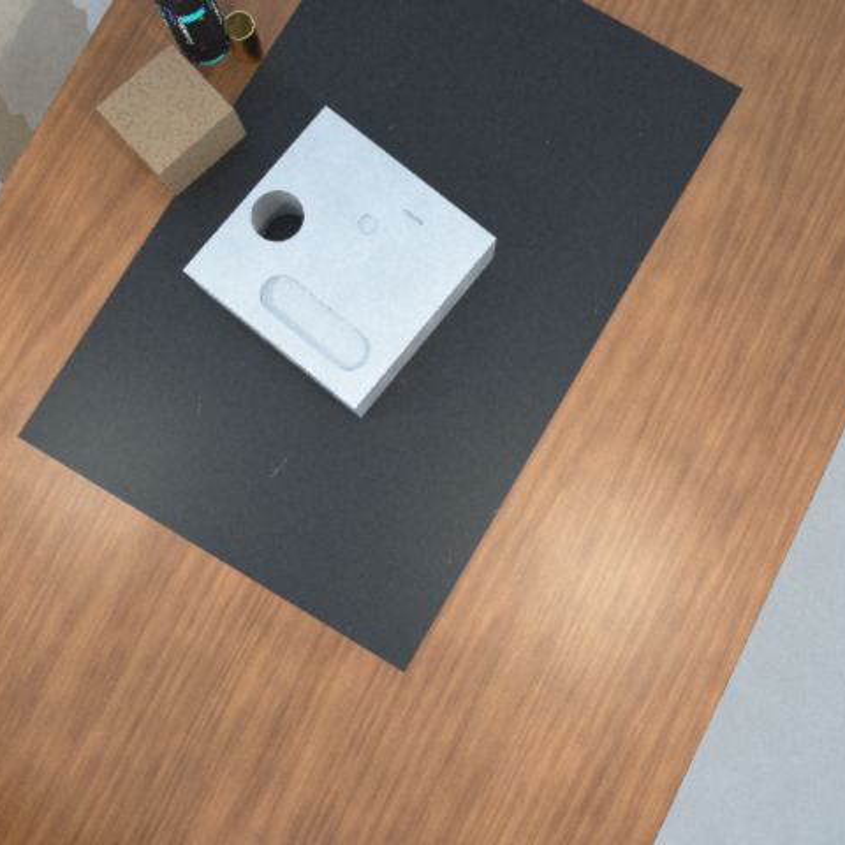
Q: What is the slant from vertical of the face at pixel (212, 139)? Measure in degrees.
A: 1
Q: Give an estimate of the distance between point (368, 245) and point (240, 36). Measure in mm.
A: 283
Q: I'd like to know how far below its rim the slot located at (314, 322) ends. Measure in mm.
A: 11
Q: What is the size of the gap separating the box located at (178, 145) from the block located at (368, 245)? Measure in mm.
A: 69
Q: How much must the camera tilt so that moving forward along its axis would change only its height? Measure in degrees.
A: 7
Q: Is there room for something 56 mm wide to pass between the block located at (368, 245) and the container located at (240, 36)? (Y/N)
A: Y
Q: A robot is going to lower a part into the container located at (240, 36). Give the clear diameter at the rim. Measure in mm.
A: 28
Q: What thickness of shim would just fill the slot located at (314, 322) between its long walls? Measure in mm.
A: 39
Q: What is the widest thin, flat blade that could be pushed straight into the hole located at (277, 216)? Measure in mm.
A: 51
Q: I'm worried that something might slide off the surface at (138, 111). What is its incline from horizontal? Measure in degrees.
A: 0
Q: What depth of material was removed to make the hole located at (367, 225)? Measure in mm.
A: 5
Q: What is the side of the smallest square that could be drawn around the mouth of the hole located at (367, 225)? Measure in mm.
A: 19
